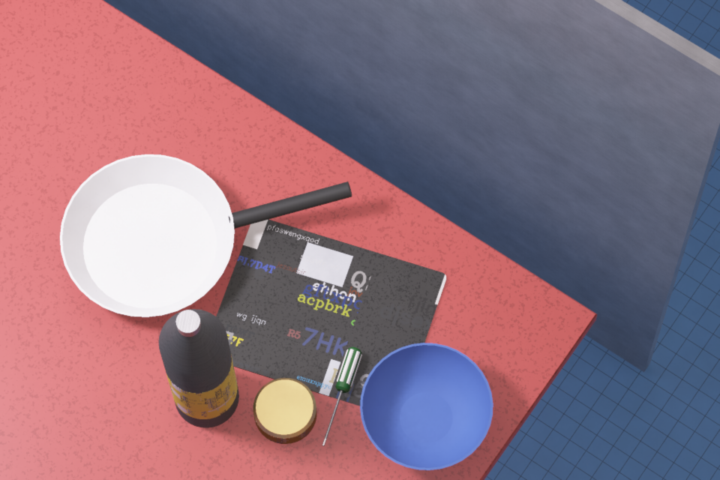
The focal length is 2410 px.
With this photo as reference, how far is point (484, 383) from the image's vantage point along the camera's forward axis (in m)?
3.218

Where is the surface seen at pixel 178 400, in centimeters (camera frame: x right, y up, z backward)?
(-24.0, -21.2, -318.6)

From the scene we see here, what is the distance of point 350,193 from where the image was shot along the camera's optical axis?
3307mm

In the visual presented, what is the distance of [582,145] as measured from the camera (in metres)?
3.570

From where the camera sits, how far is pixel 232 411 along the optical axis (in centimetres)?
325.3

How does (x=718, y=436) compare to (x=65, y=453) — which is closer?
(x=65, y=453)

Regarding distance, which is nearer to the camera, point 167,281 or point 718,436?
point 167,281

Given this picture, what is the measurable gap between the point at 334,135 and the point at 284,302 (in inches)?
36.16

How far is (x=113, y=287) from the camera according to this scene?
10.929ft

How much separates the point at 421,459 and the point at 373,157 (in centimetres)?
104.7

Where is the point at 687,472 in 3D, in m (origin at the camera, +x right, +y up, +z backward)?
(0.565, -0.402, -4.158)

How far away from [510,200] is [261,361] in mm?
783

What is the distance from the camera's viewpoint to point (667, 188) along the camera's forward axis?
3.508m

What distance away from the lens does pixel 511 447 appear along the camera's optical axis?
13.711 ft

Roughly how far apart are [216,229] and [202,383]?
339 millimetres

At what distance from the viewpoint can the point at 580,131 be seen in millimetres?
3530

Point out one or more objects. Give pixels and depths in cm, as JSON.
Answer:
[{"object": "can", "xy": [285, 410], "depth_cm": 323.1}, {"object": "bowl", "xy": [426, 406], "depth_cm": 325.9}]
